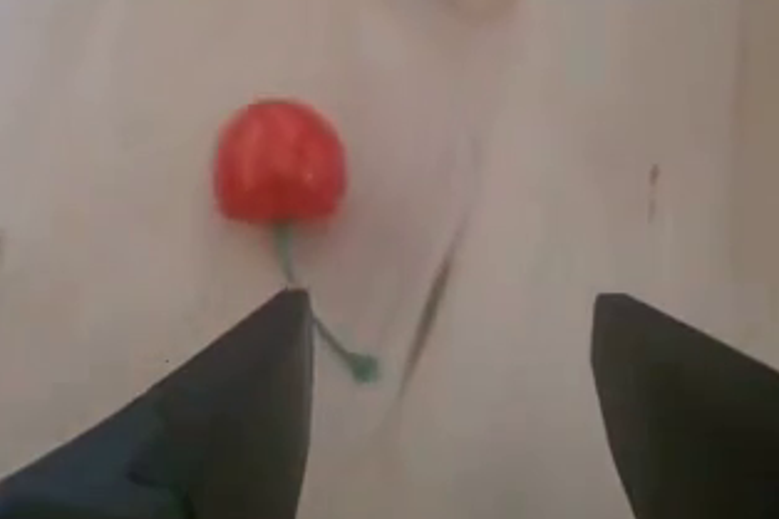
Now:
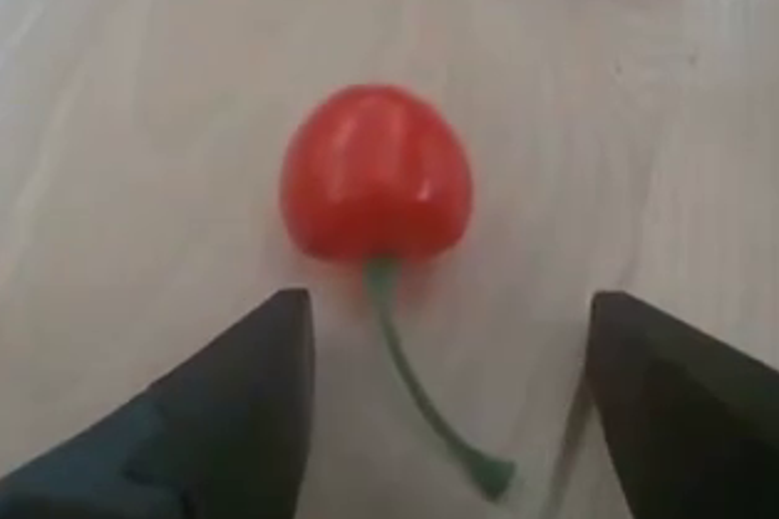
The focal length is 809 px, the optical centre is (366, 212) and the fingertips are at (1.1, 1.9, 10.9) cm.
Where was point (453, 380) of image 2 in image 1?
[336, 301]
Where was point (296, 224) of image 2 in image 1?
[222, 202]
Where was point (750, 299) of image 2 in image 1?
[548, 238]
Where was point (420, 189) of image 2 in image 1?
[307, 177]
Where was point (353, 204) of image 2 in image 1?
[260, 189]
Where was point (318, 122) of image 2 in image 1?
[236, 127]
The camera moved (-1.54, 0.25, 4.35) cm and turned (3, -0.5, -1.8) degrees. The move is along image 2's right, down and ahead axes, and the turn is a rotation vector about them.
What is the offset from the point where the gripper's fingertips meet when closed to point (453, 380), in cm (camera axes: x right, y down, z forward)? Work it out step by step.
Same point in image 1: (336, 301)
Lens distortion: small
With the camera's turn undone = (336, 301) rotated by (-3, 0.5, 1.8) degrees = (339, 343)
Disparity in x = 339 - 453 = -114 px
Pixels from centre = 339 - 366 = -27 px
Depth = (focal length · move right - pixels from centre · move ahead) / disparity = (809 · (-1.54) - (-27) · 4.35) / (-114) = (-1245.86 - (-117.45)) / (-114) = -1128.41 / (-114) = 9.9 cm
Right of the camera = (x - centre x) · depth / focal length = (453 - 366) · 9.9 / 809 = 1.1 cm
Down from the camera = (y - centre y) · depth / focal length = (380 - 212) · 9.9 / 809 = 2.1 cm
Offset = (right, down, depth) - fingertips = (1.1, 2.1, 9.9) - (1.1, 1.9, 10.9) = (0.0, 0.2, -1.0) cm
Between the fingers? yes
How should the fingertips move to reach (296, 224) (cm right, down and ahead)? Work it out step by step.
Same point in image 1: (222, 202)
Lens distortion: small
With the camera's turn undone = (222, 202) rotated by (-3, 0.5, 1.8) degrees = (229, 240)
Disparity in x = 229 - 296 = -67 px
Pixels from centre = 229 - 366 = -137 px
Depth = (focal length · move right - pixels from centre · move ahead) / disparity = (809 · (-1.54) - (-137) · 4.35) / (-67) = (-1245.86 - (-595.95)) / (-67) = -649.91 / (-67) = 9.7 cm
Right of the camera = (x - centre x) · depth / focal length = (296 - 366) · 9.7 / 809 = -0.8 cm
Down from the camera = (y - centre y) · depth / focal length = (224 - 212) · 9.7 / 809 = 0.1 cm
Offset = (right, down, depth) - fingertips = (-0.8, 0.1, 9.7) - (1.1, 1.9, 10.9) = (-1.9, -1.8, -1.2) cm
Between the fingers? no
